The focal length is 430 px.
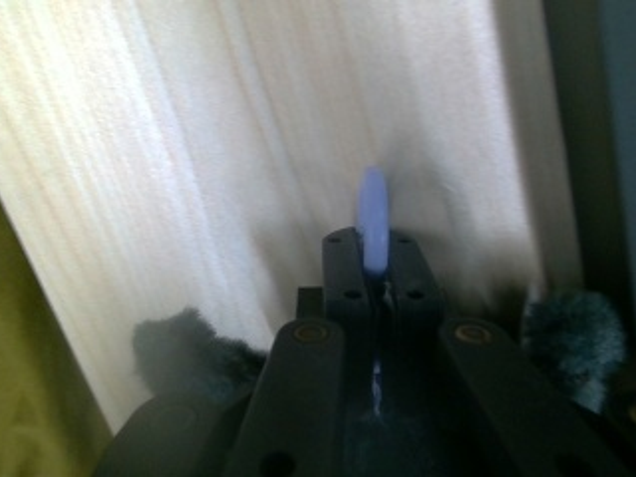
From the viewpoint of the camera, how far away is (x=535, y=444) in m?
0.05

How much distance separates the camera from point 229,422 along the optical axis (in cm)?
6.2

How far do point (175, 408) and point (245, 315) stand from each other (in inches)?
2.36

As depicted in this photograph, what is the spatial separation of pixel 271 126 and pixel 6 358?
0.549ft

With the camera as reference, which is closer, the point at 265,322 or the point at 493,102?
the point at 493,102

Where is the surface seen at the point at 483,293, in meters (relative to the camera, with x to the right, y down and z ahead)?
(0.041, 0.013, 0.105)

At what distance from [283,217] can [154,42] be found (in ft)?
0.17

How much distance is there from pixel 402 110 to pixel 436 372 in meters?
0.06

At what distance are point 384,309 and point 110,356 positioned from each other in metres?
0.10

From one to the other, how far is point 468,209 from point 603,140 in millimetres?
31

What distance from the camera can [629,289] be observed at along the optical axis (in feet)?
0.32

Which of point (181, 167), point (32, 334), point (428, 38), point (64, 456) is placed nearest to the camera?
point (428, 38)

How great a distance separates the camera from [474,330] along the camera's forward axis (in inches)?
2.87

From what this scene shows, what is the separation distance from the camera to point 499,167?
0.10 m

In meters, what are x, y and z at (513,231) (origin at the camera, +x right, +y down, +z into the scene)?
(0.046, -0.002, 0.099)

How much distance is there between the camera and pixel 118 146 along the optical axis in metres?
0.11

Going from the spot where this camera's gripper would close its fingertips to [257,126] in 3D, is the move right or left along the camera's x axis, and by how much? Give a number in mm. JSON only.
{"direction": "left", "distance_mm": 26}

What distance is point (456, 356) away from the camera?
2.61 inches

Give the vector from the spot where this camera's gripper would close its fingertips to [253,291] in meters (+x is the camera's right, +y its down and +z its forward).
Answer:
(-0.029, 0.008, 0.006)

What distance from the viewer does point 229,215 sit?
11.3 cm

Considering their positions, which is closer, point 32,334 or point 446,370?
point 446,370

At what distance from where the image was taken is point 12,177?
0.12 metres

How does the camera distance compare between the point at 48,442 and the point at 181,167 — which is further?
the point at 48,442

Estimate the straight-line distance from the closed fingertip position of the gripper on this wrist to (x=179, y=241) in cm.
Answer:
5.0

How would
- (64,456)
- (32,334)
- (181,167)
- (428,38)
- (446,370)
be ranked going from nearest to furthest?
(446,370) → (428,38) → (181,167) → (32,334) → (64,456)

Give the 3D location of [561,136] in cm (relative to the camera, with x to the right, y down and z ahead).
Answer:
(5.3, -2.2, 9.2)

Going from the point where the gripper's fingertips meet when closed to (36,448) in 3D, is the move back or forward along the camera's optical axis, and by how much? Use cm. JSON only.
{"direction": "forward", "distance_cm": 9.4}
